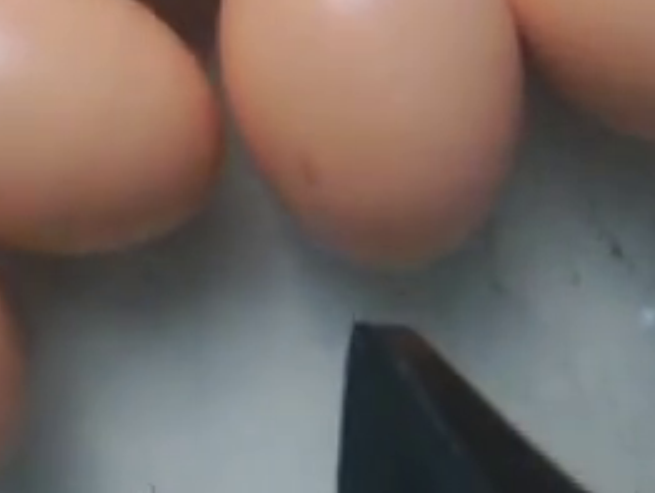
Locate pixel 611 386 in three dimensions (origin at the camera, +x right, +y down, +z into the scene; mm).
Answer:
(45, 22, 213)

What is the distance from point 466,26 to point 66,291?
0.08 meters

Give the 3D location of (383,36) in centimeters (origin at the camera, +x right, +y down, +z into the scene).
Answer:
(0.8, -2.8, 16.4)

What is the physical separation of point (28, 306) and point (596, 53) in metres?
0.10

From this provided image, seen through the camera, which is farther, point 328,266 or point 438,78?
point 328,266

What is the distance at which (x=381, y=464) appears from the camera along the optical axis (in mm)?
111

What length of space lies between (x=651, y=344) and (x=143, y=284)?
83 mm

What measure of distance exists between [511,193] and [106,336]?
71 millimetres

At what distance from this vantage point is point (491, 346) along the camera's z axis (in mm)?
211

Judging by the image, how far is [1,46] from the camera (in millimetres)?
160

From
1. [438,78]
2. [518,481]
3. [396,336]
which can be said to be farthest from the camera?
[438,78]

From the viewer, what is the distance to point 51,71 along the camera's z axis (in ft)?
0.53

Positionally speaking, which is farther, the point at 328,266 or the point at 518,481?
the point at 328,266

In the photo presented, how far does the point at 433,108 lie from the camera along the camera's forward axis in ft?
0.55

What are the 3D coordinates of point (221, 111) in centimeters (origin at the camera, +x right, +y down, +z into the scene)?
(-1.6, -2.0, 18.4)

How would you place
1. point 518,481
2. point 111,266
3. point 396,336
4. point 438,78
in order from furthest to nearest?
point 111,266
point 438,78
point 396,336
point 518,481

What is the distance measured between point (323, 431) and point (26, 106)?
79 millimetres

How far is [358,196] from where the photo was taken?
0.568 ft

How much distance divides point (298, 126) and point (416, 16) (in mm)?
21

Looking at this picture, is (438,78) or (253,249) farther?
(253,249)

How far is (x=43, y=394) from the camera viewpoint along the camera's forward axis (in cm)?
20.5

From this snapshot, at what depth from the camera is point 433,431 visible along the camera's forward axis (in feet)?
0.33

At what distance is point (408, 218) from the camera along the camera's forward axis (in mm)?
176
